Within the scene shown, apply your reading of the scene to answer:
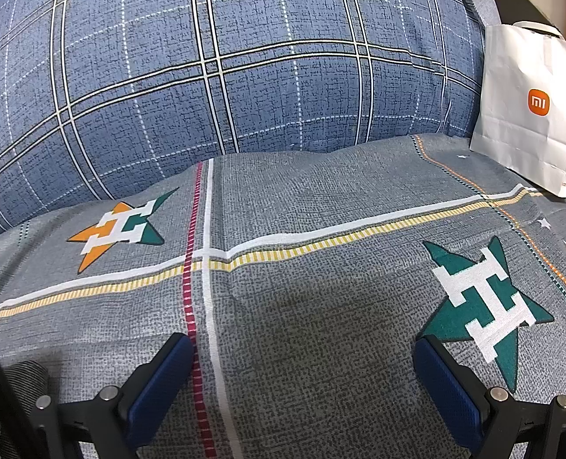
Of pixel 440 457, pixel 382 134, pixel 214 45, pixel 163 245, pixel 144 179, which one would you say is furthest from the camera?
pixel 382 134

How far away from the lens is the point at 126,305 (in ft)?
0.42

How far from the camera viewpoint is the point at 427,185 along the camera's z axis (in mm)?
206

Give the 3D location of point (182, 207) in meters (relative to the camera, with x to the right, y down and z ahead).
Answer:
(-0.077, -0.018, 0.198)

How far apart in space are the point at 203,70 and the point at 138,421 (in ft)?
0.86

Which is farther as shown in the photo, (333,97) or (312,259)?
(333,97)

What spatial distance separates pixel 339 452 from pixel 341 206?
150mm

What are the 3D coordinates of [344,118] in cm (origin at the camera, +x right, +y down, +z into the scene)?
(6.6, -12.5, 27.8)

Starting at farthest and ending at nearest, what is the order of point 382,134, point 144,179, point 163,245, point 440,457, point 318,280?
point 382,134 > point 144,179 > point 163,245 > point 318,280 > point 440,457

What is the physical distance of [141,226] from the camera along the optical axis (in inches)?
7.39

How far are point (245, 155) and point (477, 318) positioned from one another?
238 mm

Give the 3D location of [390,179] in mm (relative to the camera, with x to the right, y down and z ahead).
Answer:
(89, -43, 212)

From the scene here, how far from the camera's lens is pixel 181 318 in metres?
0.12

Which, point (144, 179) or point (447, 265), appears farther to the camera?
point (144, 179)

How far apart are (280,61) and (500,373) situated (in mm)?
297

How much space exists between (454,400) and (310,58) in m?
0.29

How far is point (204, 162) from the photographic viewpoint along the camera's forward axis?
9.95 inches

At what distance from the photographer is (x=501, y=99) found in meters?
0.24

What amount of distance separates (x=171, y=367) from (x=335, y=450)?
2.75 inches

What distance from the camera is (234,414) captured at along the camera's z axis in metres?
0.09

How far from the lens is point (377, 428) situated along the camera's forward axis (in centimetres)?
8.0

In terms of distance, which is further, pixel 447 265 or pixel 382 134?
pixel 382 134

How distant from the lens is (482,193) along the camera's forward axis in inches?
7.94
